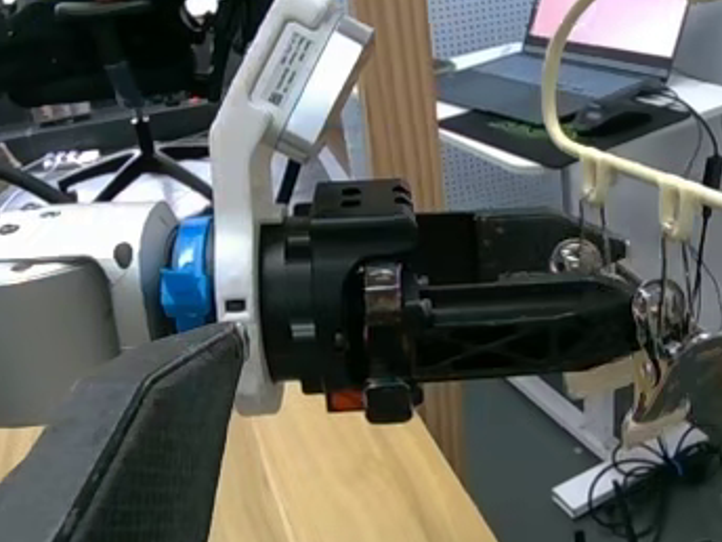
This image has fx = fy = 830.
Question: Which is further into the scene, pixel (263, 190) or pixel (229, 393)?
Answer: pixel (263, 190)

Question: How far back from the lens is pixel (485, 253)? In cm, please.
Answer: 23.9

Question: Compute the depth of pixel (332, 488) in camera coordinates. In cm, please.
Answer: 49.7

